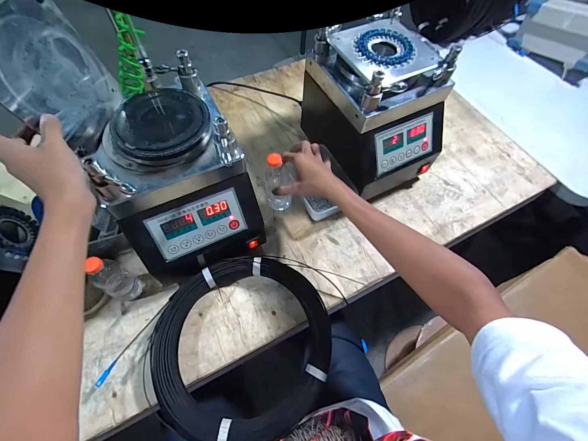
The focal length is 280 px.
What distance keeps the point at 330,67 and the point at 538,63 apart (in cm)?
98.2

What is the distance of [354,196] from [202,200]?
0.252 metres

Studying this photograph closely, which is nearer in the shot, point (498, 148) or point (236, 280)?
point (236, 280)

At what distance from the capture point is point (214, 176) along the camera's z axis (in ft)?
1.493

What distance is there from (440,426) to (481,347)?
1.461 feet

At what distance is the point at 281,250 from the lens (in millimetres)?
629

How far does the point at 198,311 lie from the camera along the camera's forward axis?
1.831ft

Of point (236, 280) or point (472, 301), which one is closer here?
point (472, 301)

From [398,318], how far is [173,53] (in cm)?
224.6

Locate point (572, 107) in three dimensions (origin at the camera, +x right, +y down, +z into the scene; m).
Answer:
(0.944, -0.383, 0.950)

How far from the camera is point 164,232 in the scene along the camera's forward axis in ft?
1.533

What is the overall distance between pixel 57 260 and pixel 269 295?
14.46 inches

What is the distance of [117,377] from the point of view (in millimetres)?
500

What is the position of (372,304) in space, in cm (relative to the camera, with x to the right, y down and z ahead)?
(35.1, 37.8, 125.8)

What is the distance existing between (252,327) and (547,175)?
858mm

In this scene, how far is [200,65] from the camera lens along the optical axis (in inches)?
85.84

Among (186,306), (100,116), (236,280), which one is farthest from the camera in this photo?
(236,280)

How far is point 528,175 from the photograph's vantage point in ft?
2.452

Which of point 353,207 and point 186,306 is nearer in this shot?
point 353,207

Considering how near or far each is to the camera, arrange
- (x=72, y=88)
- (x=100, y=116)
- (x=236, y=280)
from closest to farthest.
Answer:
(x=72, y=88) → (x=100, y=116) → (x=236, y=280)

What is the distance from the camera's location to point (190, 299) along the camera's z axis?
529mm

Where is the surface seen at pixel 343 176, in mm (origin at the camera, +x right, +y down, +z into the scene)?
(114, -102, 651)

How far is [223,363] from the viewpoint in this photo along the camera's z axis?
1.703 ft
